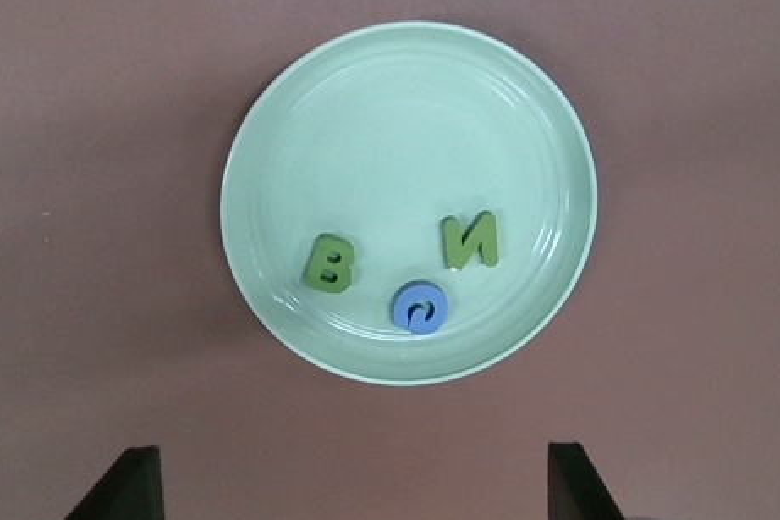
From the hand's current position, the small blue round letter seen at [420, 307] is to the right.
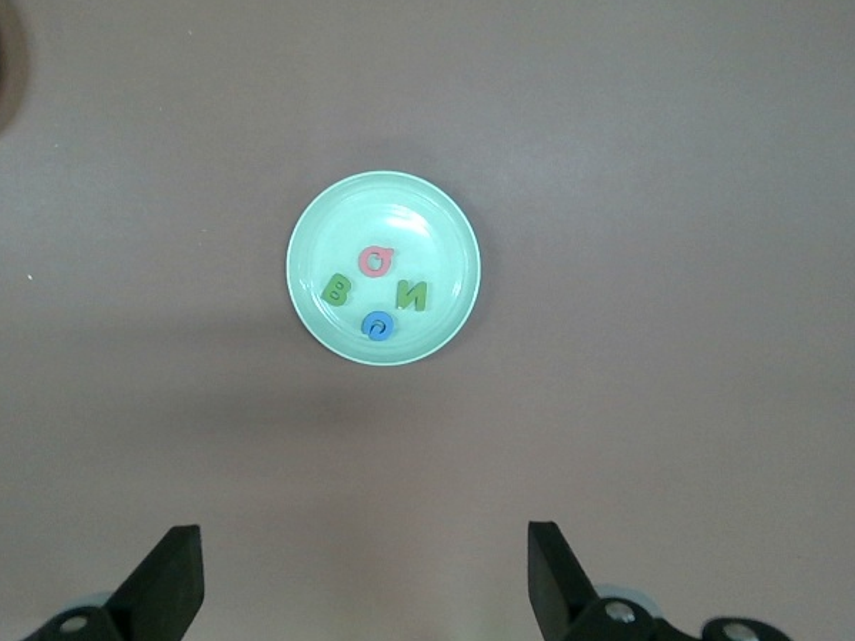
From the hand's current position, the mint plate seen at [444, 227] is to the right.
